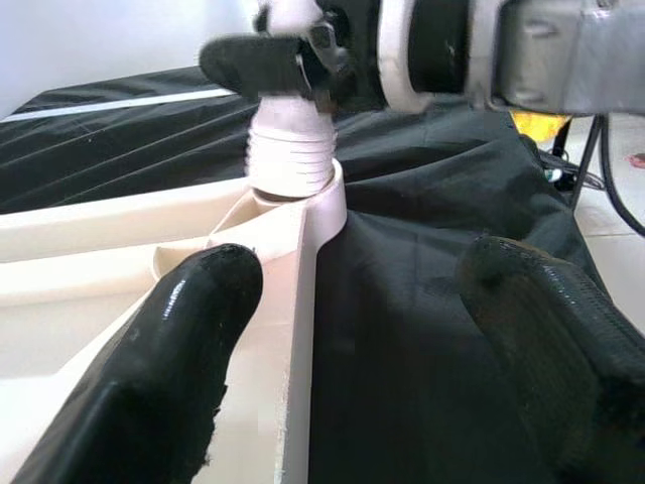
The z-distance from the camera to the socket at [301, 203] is 26.4 centimetres.
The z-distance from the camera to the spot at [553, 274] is 7.1 centimetres.
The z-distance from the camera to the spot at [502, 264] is 8.2 centimetres.
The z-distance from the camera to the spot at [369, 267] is 26.9 centimetres.
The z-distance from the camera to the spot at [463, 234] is 27.7 centimetres.
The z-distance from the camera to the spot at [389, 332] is 22.9 centimetres.
